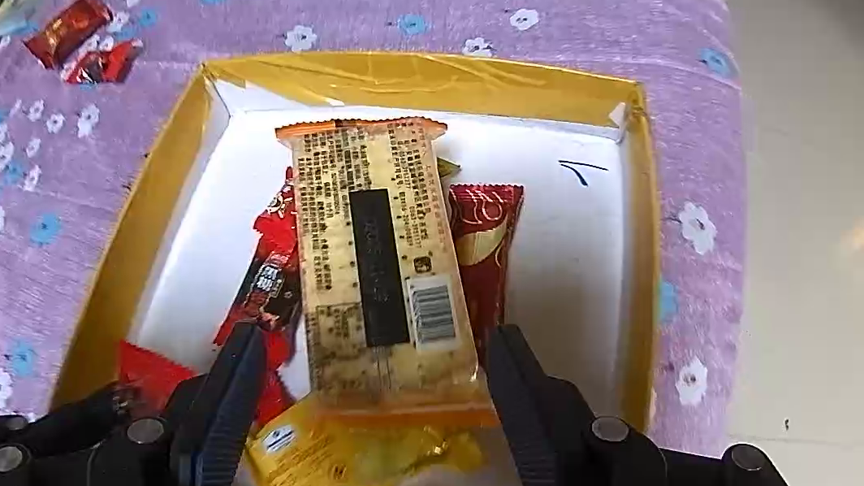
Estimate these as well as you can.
Scanning this photo from top to bottom, which do you reach first, the yellow cracker pack seen at (336, 458) or the long biscuit pack seen at (385, 255)?
A) the yellow cracker pack
B) the long biscuit pack
Answer: B)
Suppose a haze effect is added that grows stronger toward the bottom of the picture; which of the long biscuit pack seen at (385, 255) or the yellow cracker pack seen at (336, 458) looks hazier?
A) the yellow cracker pack
B) the long biscuit pack
Answer: A)
